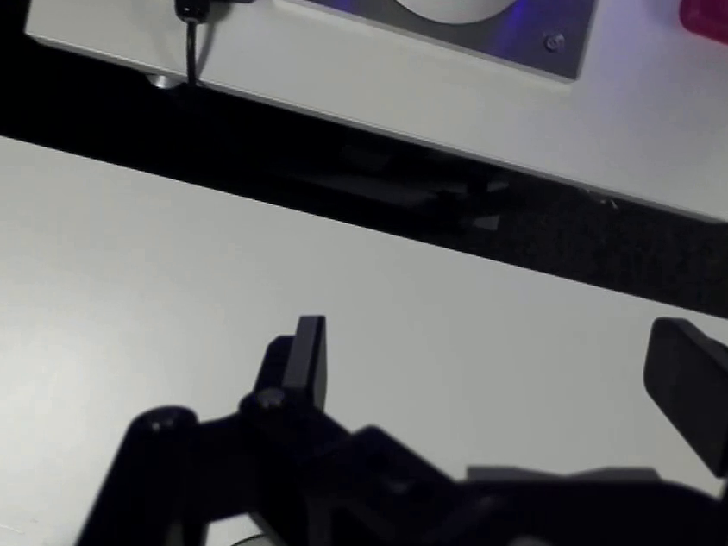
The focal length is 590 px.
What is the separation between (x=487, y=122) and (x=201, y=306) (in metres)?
0.288

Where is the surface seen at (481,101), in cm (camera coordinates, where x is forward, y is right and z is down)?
(50.0, 10.0, -14.6)

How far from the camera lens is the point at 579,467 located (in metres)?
0.529

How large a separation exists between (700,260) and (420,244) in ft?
3.656

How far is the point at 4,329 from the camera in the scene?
48.6cm

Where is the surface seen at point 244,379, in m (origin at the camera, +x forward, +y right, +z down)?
(0.501, -0.101, 0.090)

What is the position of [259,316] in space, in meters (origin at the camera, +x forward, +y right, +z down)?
(0.500, -0.088, 0.037)

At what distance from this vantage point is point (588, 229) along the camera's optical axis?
132.7 centimetres

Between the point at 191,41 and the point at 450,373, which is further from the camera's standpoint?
the point at 450,373

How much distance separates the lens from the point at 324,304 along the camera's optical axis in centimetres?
50.4

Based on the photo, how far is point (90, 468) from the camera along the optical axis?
1.620 ft

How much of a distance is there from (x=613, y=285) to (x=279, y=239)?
105.5cm

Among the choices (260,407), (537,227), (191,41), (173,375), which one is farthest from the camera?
(537,227)

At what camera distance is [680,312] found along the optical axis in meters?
0.529

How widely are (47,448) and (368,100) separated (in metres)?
0.391

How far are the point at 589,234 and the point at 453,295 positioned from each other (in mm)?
927

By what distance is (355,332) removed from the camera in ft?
1.664

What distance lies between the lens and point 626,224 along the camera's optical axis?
4.382 ft

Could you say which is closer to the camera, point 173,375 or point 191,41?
point 191,41

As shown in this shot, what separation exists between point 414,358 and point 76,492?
0.303 m

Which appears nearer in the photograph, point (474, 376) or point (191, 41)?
point (191, 41)

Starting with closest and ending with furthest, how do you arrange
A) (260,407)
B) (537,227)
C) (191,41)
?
(260,407)
(191,41)
(537,227)

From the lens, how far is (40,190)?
484mm
